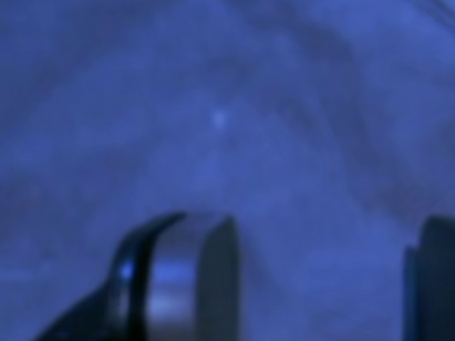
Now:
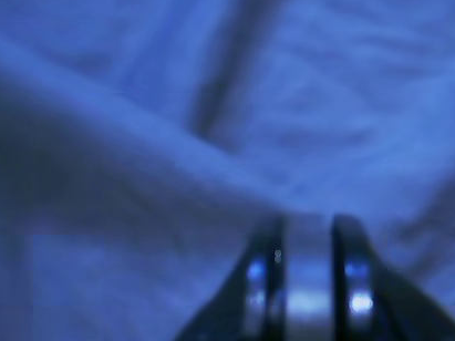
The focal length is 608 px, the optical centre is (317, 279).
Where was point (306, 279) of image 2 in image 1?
moved
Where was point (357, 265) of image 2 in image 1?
on the gripper
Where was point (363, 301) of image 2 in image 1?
on the gripper
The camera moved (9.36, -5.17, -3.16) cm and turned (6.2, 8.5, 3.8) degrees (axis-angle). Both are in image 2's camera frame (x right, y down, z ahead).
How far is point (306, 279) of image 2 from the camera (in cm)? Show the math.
Match in image 1: it moved, so can't triangulate
Estimated depth ≈ 9.3 cm
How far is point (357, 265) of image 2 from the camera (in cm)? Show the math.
Match in image 1: it moves with the camera, so can't triangulate
Estimated depth ≈ 9.5 cm
